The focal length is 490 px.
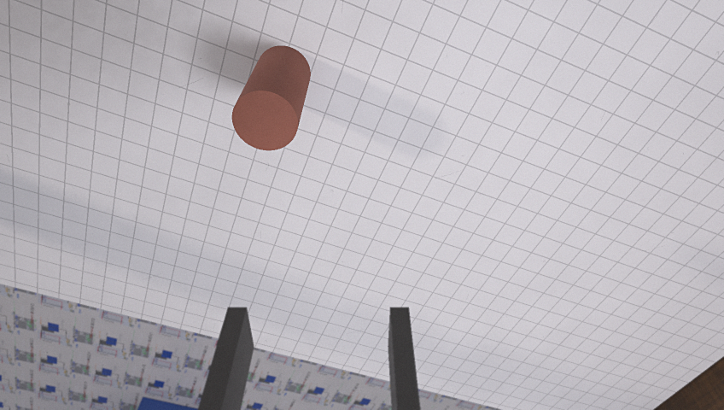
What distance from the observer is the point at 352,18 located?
24.9cm

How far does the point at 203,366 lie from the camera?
4.968 ft

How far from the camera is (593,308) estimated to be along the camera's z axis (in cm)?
37.2

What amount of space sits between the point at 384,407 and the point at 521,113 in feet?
5.041

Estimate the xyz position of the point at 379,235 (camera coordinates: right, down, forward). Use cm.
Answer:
(1.2, 2.1, 33.1)

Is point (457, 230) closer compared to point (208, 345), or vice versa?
point (457, 230)

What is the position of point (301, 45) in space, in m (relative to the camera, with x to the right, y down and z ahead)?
(-0.032, -0.084, 0.257)

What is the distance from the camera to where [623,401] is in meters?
0.441

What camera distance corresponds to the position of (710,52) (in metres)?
0.257

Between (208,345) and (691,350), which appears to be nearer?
(691,350)

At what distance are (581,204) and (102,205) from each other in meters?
0.310

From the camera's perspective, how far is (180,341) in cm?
144.4

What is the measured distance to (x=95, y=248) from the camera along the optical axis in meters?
0.340

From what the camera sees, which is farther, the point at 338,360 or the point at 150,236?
the point at 338,360

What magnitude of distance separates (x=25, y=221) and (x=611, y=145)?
0.378 m

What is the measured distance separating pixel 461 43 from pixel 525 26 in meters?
0.033

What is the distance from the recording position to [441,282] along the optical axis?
35.7 cm
